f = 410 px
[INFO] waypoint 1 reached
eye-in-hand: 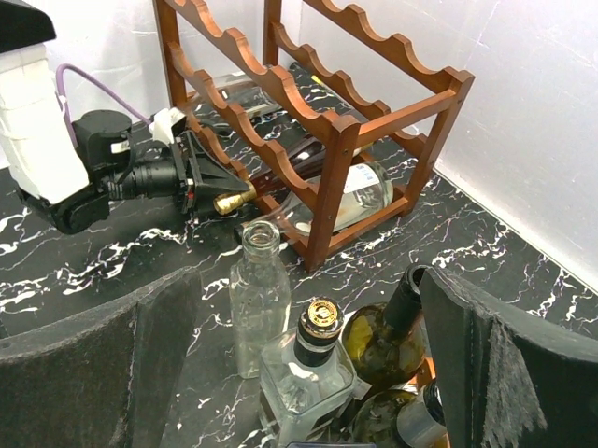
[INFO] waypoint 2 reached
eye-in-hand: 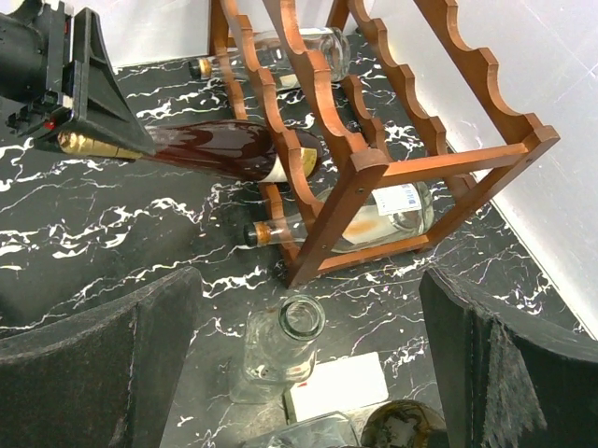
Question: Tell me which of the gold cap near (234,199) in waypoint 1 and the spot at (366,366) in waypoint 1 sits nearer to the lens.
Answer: the spot at (366,366) in waypoint 1

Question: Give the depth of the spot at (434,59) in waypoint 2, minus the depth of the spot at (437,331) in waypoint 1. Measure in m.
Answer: 0.602 m

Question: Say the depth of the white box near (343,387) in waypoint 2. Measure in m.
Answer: 0.448 m

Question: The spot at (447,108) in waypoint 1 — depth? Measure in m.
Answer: 0.520 m

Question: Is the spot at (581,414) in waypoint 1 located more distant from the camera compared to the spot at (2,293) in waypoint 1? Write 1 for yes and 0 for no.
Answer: 0

